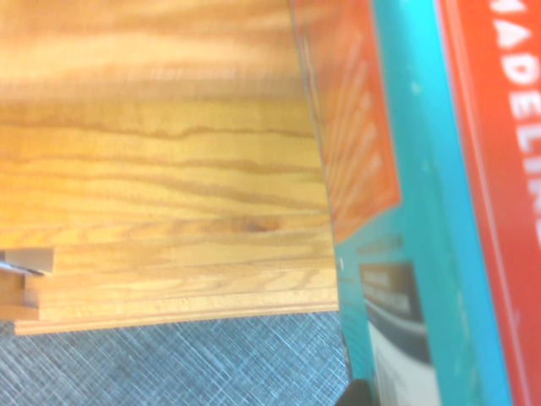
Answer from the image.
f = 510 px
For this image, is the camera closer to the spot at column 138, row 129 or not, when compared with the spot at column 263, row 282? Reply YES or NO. YES
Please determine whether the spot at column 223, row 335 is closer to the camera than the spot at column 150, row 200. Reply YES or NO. NO
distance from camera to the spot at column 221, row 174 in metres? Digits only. 0.558
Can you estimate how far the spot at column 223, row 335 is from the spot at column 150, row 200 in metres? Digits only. 0.570
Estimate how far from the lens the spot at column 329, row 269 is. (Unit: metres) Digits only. 1.000
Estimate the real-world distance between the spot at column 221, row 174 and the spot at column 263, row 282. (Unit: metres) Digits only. 0.467
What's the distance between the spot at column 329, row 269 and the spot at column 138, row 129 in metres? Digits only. 0.552
